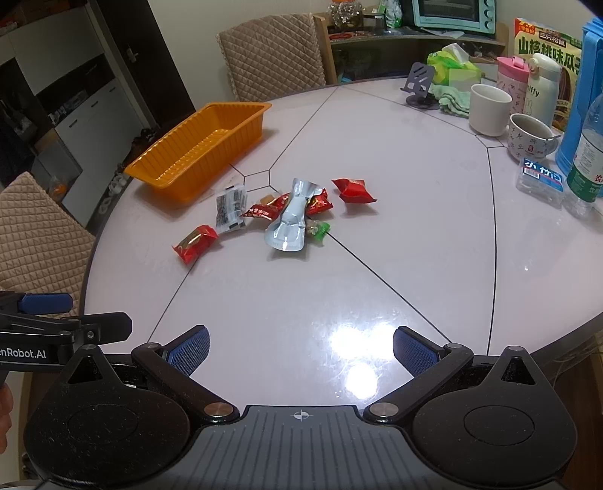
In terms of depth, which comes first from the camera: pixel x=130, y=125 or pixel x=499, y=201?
pixel x=499, y=201
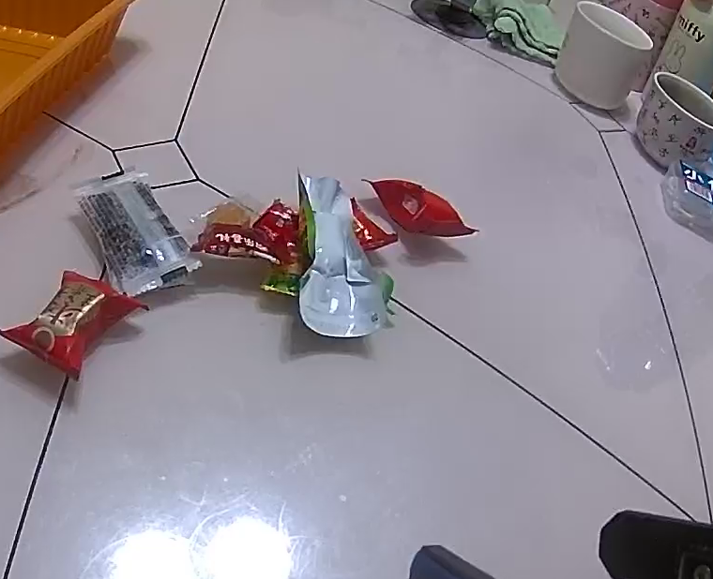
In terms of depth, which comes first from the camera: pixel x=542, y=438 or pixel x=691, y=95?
pixel x=542, y=438
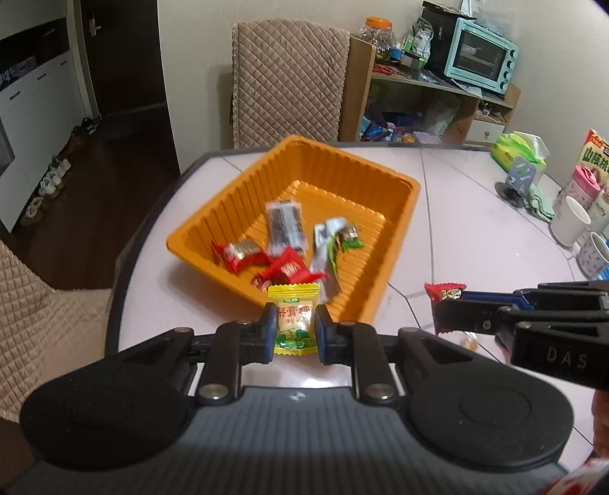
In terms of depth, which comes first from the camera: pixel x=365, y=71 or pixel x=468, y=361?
pixel x=468, y=361
